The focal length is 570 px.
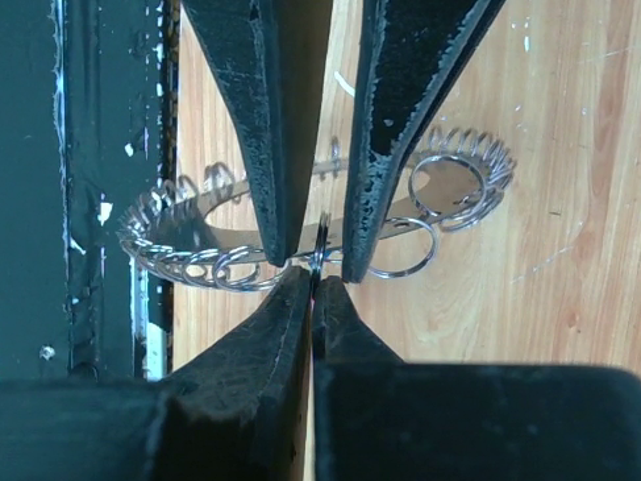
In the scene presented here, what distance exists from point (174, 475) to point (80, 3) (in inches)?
14.50

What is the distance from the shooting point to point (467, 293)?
36.3 centimetres

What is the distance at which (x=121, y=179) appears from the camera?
0.365 m

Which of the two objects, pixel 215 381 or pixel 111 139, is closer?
pixel 215 381

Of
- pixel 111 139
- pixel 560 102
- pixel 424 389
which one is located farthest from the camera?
pixel 111 139

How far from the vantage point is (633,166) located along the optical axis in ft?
1.112

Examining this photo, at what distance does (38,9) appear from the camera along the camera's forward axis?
1.128 feet

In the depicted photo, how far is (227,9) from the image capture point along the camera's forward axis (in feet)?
0.272

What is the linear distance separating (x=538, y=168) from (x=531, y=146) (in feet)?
0.046

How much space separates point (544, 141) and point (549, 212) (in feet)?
0.146

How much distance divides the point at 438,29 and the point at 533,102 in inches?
11.31

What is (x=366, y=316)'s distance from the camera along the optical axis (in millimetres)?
371

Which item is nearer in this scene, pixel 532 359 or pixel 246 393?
pixel 246 393

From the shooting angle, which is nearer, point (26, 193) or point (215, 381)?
point (215, 381)

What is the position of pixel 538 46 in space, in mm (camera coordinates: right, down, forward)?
(131, -116, 329)

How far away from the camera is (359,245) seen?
0.116 m

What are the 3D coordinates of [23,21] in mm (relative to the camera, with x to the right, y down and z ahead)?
(-184, -135, 346)

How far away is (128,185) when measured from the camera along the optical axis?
1.198 feet

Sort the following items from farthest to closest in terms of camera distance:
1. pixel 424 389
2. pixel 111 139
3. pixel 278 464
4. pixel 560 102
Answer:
1. pixel 111 139
2. pixel 560 102
3. pixel 278 464
4. pixel 424 389

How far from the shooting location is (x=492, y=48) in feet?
1.087

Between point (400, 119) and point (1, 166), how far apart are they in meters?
0.352

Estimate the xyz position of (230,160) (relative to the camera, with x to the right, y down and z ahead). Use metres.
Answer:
(-0.056, -0.051, 0.356)

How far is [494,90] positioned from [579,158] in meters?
0.068
